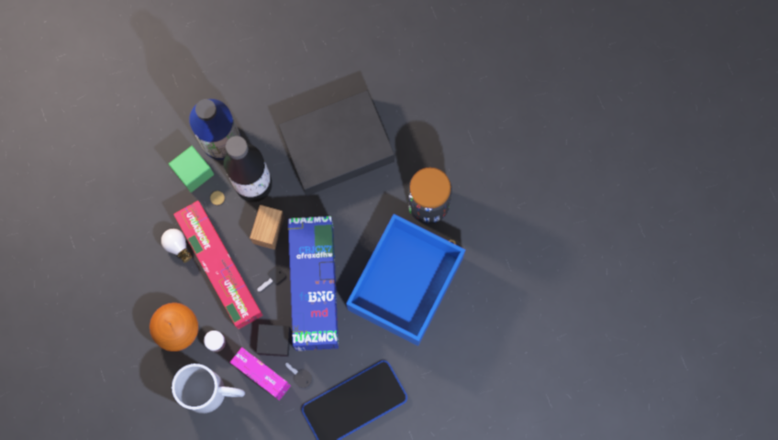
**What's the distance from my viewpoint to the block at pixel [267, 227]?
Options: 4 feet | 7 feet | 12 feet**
7 feet

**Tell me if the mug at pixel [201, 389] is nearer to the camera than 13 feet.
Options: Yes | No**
Yes

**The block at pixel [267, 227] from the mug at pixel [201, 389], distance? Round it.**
1 foot.

